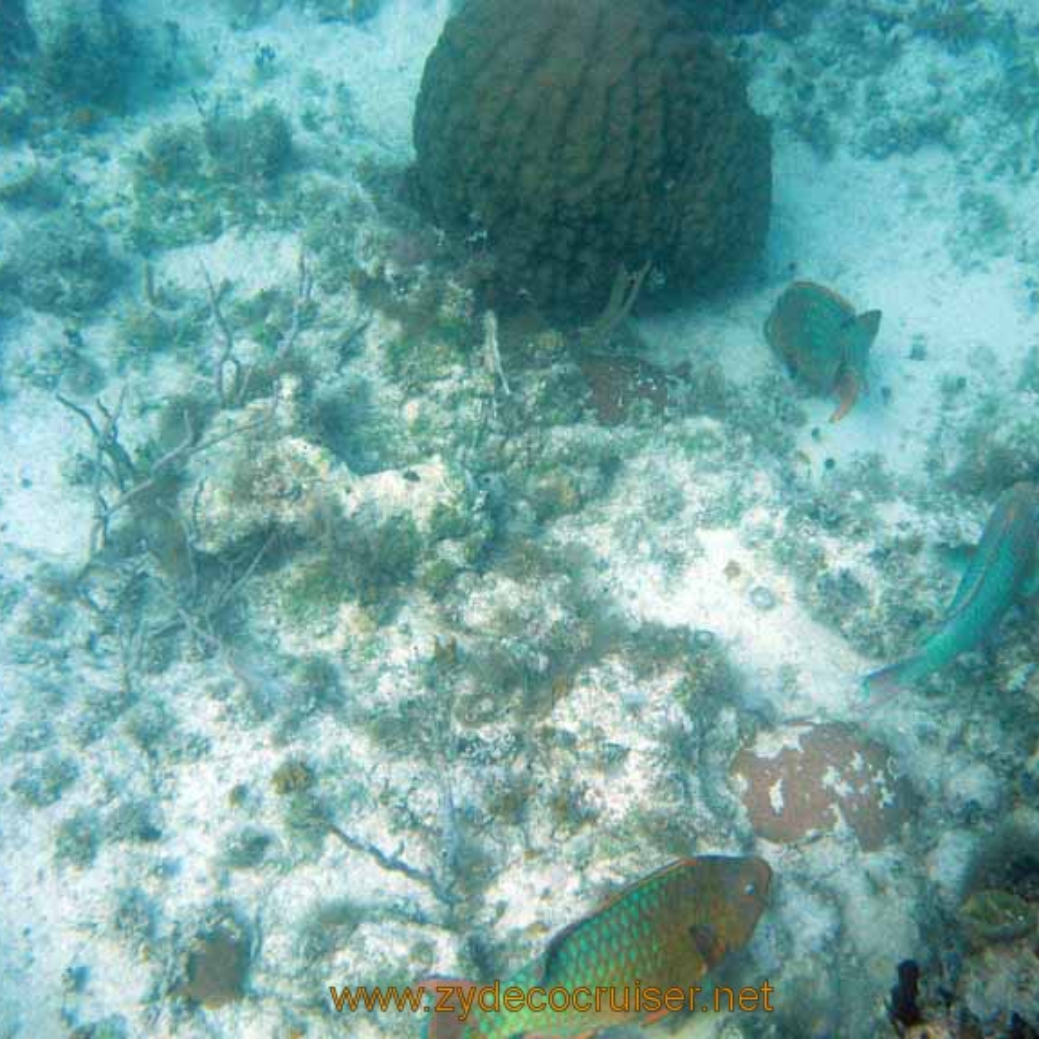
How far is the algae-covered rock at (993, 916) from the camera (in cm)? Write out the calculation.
Edge pixels: (959, 915), (1037, 915)
True size ~ 37.1 cm
Size in pixels = 1037 - 959 = 78 px
Focal length ~ 660 px
Depth = focal length * true size / size in pixels = 660 * 37.1 / 78 = 313.9 cm
